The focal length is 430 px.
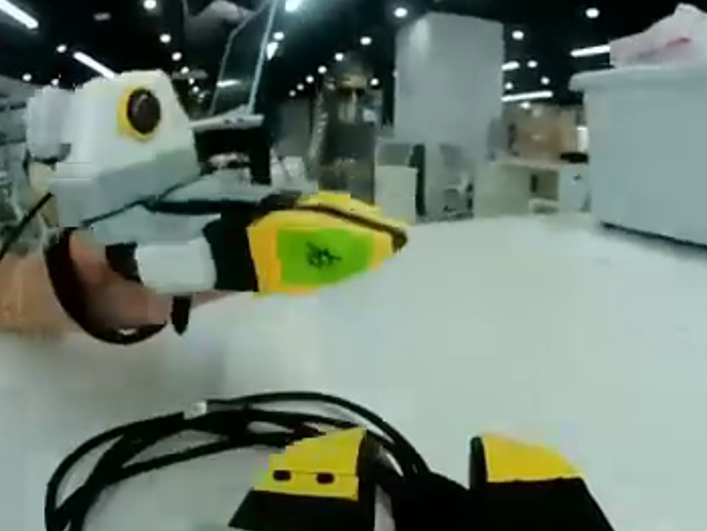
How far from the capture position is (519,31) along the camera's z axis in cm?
485.4

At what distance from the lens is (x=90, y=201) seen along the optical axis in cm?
16.6

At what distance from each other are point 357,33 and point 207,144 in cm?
512.8

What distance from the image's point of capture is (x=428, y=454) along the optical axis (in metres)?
0.174

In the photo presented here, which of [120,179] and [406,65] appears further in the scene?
[406,65]

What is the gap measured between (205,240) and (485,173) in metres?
3.926

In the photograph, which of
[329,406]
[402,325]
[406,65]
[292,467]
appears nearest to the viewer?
[292,467]

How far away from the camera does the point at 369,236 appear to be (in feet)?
0.472

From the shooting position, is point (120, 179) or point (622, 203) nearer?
point (120, 179)

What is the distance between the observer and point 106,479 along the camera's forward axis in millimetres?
148

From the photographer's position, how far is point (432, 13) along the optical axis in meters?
4.639

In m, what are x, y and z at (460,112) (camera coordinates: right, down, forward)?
(1.277, -1.870, 4.868)

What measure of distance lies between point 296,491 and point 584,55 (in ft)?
19.066

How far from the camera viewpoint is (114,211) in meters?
0.175

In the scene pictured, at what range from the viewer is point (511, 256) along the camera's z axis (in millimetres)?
500

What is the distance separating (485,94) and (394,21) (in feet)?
5.140

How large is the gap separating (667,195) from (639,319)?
358 millimetres

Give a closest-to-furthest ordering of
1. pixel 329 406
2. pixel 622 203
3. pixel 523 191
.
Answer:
pixel 329 406
pixel 622 203
pixel 523 191

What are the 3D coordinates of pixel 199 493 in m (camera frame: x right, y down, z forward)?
(-0.067, 0.093, 0.150)

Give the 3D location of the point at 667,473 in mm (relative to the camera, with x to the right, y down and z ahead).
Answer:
(128, 95, 131)

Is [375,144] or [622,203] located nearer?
[375,144]

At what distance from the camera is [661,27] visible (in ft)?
1.469

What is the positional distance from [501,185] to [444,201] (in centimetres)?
108.4
